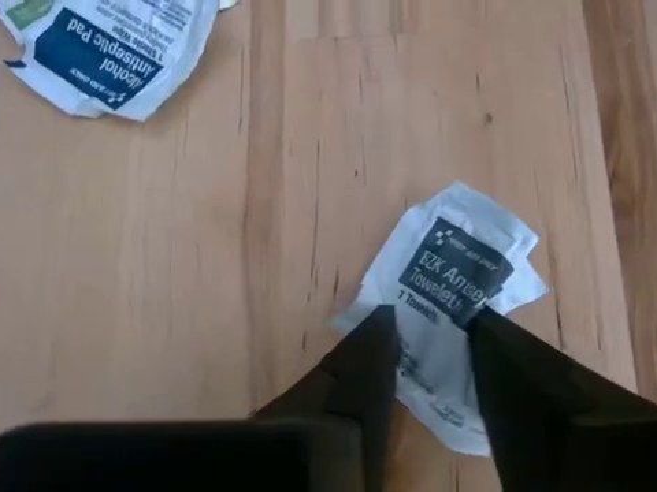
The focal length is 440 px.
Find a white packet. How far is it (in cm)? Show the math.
Pixel: (459, 295)
Edge pixels: (402, 401), (522, 221)
Size in the image = sqrt((522 - 402)^2 + (401 - 221)^2) = 216 px
Actual size: about 4.9 cm
Depth = focal length * actual size / size in the image = 440 * 4.9 / 216 = 10.0 cm
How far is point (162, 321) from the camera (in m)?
0.10
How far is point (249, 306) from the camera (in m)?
0.10
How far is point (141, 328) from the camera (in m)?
0.10
